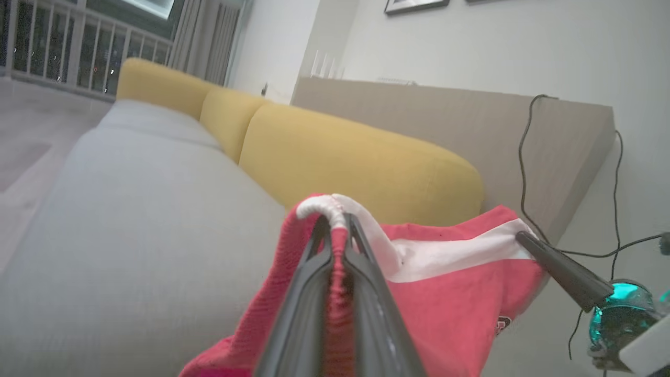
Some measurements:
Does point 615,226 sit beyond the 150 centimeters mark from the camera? no
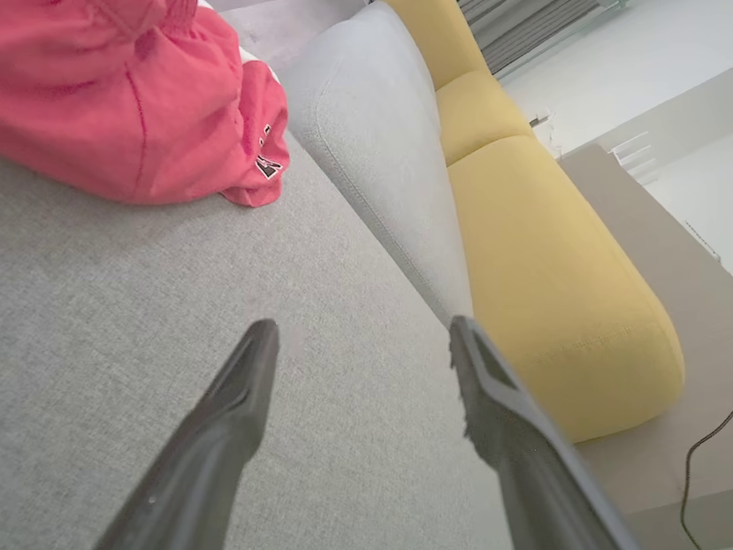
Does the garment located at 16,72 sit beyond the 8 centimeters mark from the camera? yes
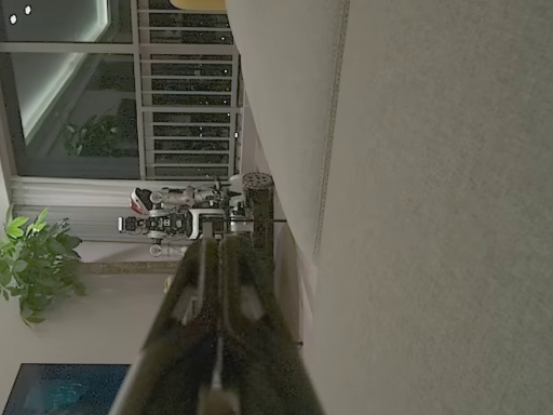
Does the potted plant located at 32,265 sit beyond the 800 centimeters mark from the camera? no
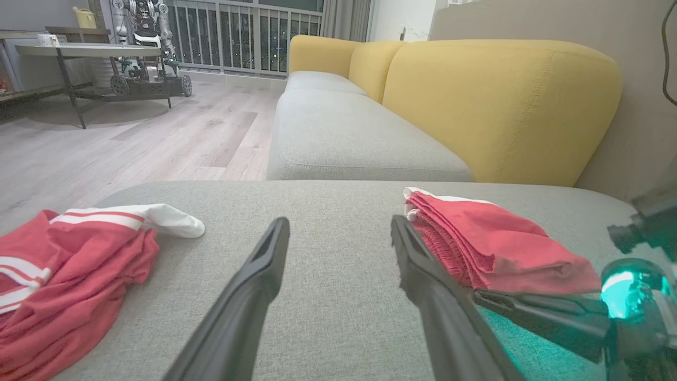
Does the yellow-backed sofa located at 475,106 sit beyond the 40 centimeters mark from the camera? yes
